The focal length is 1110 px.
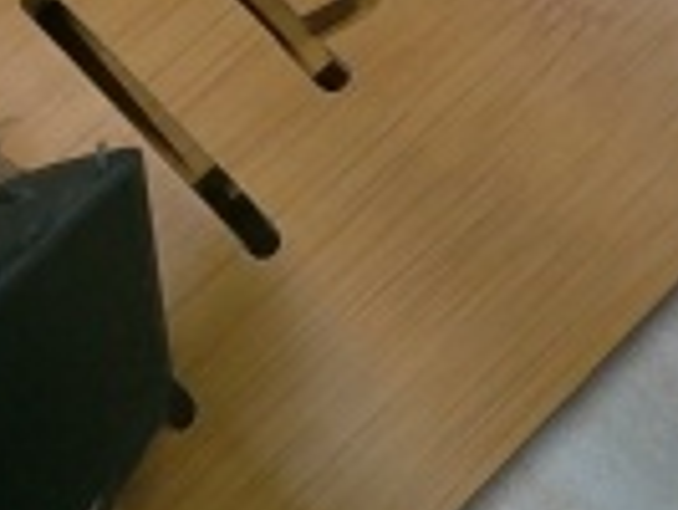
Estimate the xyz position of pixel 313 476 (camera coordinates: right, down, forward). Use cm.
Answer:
(-0.2, 1.9, 10.1)

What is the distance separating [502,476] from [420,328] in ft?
0.05

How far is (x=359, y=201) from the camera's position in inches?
4.13

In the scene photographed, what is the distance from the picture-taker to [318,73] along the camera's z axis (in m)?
0.11

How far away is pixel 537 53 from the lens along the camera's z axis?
10.4cm

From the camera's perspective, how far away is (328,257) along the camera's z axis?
0.343 feet

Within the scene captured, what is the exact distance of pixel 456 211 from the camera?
10.3 cm

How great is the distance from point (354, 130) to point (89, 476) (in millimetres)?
41

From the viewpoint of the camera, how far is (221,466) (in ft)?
0.34

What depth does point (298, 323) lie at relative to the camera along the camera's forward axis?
4.10 inches

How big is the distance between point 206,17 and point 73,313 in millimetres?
45

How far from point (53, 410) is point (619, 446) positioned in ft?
0.16

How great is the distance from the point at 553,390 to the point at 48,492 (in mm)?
43

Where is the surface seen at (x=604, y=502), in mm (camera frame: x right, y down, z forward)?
(23, 22, 98)

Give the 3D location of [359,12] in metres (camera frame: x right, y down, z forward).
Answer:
(0.002, -0.024, 0.109)

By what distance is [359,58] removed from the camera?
10.7 centimetres

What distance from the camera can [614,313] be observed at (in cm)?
9.9
